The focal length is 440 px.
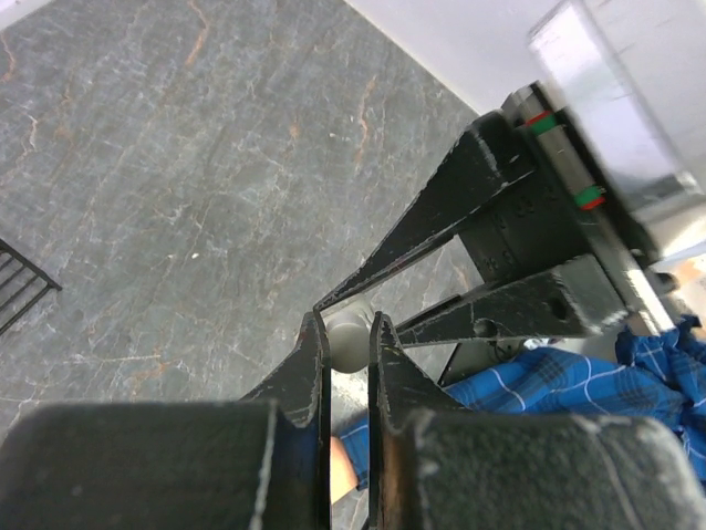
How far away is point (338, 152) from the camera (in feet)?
2.098

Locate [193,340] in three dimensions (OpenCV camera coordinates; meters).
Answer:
(-0.185, 0.087, 0.502)

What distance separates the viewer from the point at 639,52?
0.065 metres

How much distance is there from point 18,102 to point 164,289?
0.280 meters

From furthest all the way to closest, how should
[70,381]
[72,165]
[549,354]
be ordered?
[549,354], [72,165], [70,381]

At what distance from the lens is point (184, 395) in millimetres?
483

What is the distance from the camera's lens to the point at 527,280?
0.416ft

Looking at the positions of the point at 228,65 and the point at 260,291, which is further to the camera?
the point at 228,65

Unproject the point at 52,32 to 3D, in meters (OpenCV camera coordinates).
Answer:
(-0.378, -0.293, 0.548)

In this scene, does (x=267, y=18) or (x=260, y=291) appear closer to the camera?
(x=260, y=291)

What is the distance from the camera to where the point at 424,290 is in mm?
623

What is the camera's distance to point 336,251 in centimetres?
59.4

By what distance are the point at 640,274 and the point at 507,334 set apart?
0.144 ft

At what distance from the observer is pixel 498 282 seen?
179 millimetres

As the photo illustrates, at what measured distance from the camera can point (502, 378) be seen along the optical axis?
1.871ft

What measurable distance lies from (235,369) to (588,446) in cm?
51.3

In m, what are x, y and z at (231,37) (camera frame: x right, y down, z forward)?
(-0.177, -0.334, 0.634)

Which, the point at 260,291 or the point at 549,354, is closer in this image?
the point at 260,291

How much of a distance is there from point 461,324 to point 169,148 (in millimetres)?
513

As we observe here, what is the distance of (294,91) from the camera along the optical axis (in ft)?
2.113

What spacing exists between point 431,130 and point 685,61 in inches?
26.88

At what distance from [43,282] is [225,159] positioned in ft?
0.830

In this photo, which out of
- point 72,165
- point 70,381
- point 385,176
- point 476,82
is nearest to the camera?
point 70,381
